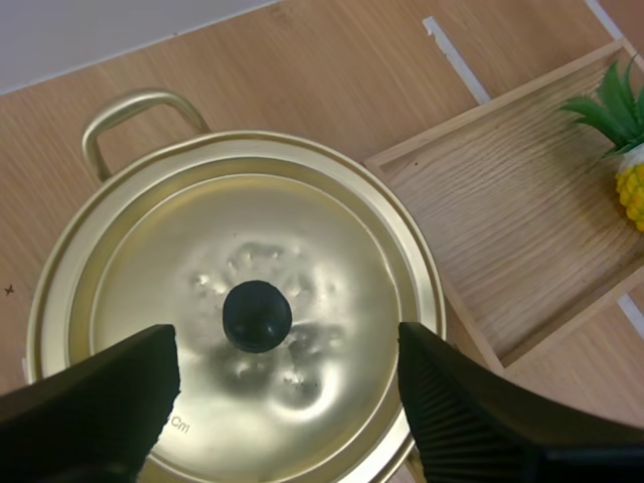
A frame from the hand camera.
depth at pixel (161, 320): 15.9 cm
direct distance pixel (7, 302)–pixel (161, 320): 12.4 cm
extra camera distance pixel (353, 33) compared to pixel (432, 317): 12.1 cm
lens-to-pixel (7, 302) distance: 21.5 cm
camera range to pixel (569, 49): 33.8 cm
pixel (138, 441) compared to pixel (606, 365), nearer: pixel (138, 441)
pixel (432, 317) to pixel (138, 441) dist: 13.0 cm
